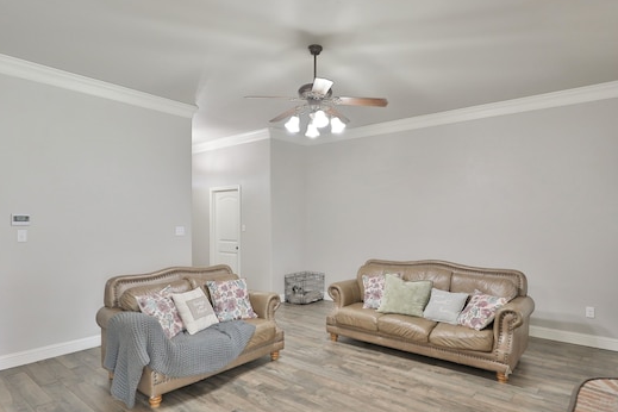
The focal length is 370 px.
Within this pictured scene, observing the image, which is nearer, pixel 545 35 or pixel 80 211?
pixel 545 35

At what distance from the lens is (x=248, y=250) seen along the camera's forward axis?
21.3ft

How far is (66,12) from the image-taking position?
2.80 m

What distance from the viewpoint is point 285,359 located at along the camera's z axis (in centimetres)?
373

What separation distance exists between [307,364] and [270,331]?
1.59ft

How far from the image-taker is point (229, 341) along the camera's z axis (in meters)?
3.15

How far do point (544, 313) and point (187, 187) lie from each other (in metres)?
4.70

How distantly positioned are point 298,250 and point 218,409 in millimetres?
3979

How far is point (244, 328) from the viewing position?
11.0 ft

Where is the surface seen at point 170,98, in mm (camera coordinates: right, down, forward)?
(-1695, -1318, 4674)

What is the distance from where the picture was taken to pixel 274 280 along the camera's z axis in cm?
613

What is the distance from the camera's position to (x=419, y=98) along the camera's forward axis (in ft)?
15.0

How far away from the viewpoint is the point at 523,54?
341 centimetres

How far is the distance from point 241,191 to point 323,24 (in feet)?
13.5

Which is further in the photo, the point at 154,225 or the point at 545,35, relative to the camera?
the point at 154,225

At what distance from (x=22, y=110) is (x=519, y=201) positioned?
5.52m

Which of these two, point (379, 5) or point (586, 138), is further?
point (586, 138)

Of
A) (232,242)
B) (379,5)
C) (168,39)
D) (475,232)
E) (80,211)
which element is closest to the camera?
(379,5)

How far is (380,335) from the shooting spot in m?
3.89

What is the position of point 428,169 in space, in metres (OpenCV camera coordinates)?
(1.71, -0.52, 5.38)

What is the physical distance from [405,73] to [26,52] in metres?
3.53

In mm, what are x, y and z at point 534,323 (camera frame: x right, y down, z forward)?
(2715, 1417, 4434)

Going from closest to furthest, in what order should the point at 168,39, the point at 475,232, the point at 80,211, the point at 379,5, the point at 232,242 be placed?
the point at 379,5 → the point at 168,39 → the point at 80,211 → the point at 475,232 → the point at 232,242
